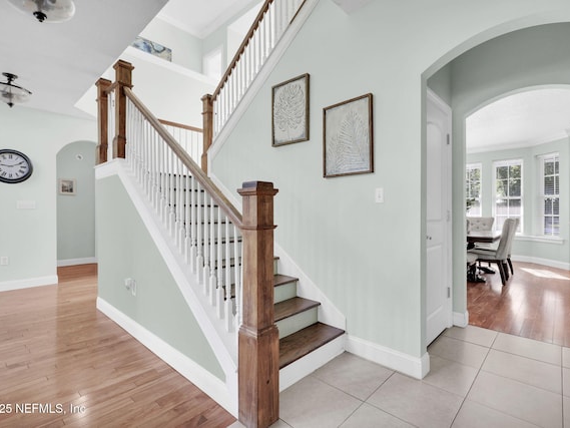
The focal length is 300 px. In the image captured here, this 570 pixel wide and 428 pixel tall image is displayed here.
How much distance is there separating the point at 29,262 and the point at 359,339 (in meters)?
4.91

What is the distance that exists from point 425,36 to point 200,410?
2714 millimetres

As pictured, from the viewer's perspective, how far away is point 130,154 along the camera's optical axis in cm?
297

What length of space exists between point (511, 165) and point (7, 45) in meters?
8.62

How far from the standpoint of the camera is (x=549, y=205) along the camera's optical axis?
6193mm

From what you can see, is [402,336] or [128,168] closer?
[402,336]

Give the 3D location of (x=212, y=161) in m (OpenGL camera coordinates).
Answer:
(-0.88, 0.64, -3.73)

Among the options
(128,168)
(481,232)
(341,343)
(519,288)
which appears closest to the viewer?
(341,343)

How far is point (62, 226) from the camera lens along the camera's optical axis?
21.0 ft

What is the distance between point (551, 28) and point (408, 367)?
2.83 metres

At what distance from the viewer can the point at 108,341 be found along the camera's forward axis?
8.77 ft

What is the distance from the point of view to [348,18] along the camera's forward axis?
2.41 metres

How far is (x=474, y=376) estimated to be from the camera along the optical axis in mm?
2006

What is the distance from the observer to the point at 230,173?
3.48 m

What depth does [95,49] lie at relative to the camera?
2891mm

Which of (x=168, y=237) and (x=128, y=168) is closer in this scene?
(x=168, y=237)

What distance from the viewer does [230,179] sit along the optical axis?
348 cm

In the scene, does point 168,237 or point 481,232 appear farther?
point 481,232

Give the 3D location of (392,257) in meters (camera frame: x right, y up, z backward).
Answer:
(0.77, -0.31, -2.15)

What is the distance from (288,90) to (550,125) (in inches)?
209

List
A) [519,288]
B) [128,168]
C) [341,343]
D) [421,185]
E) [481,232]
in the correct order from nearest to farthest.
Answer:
1. [421,185]
2. [341,343]
3. [128,168]
4. [519,288]
5. [481,232]

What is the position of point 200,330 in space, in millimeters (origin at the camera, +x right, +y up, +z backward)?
(-544, -755, -1989)

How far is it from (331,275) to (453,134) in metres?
1.84
